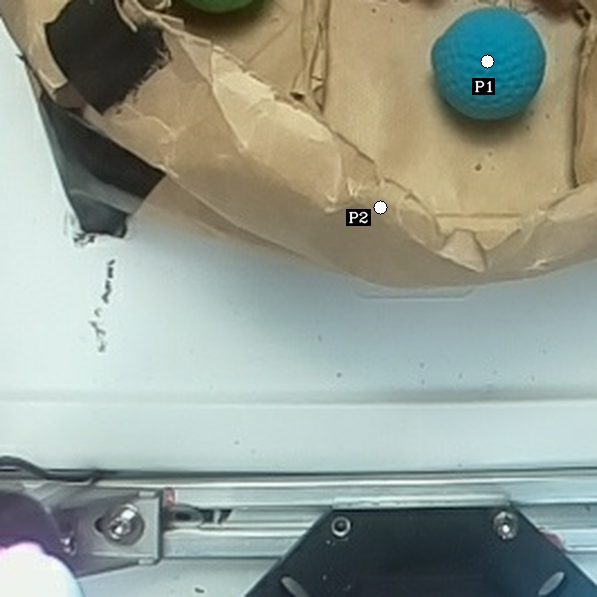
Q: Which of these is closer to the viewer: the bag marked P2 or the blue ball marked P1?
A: The bag
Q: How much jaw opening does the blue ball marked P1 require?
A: Roughly 4.1 centimeters
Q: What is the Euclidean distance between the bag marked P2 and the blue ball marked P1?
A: Roughly 12.4 centimeters
